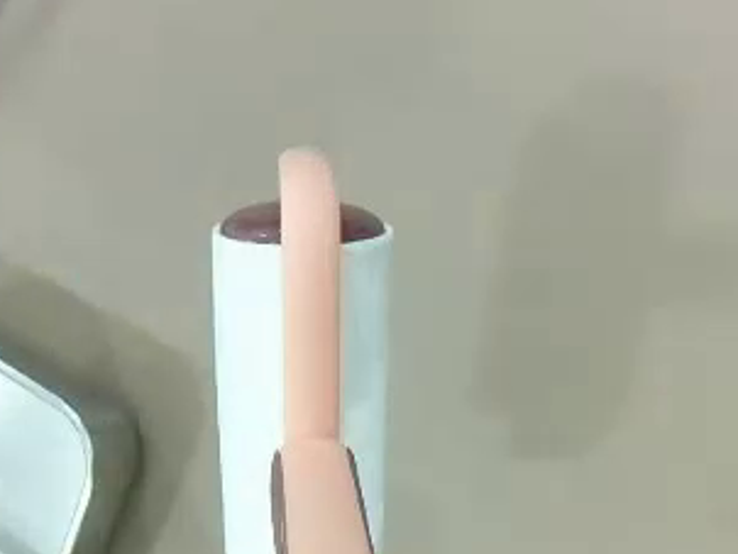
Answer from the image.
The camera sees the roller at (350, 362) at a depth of 8in.
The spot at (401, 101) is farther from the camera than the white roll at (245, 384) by 6in.
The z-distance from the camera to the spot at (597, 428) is 13in.
